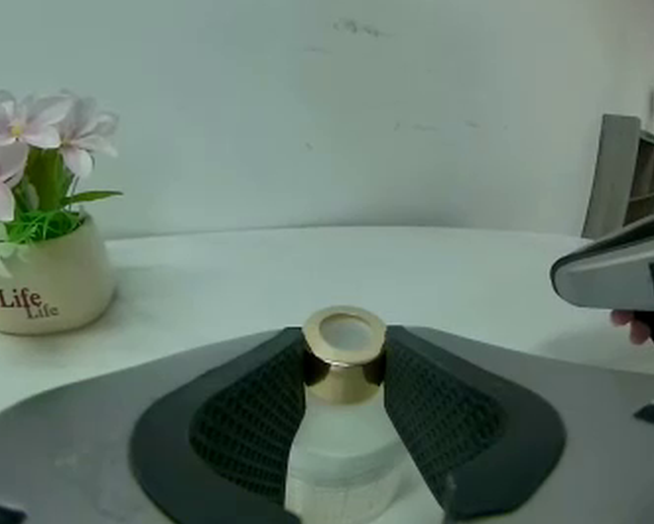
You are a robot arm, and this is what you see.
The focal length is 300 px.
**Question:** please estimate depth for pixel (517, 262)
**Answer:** 37.4 centimeters.

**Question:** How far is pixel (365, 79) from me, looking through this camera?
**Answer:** 37.2 centimeters.

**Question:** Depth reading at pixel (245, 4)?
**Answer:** 27.1 centimeters.

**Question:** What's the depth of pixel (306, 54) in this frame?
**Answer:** 32.7 centimeters.

